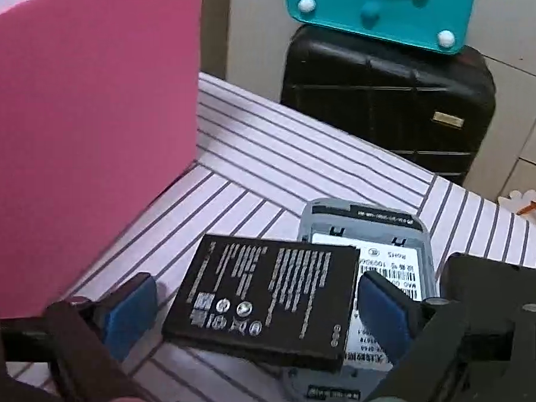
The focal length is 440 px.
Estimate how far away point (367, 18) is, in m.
0.63
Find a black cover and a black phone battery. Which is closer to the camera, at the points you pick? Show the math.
Black cover: at (499, 281), depth ≈ 15.6 cm
Black phone battery: at (262, 304), depth ≈ 11.7 cm
Compare the depths: 11.7 < 15.6
Closer: black phone battery
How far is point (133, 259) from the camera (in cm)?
17.0
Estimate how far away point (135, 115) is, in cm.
15.3
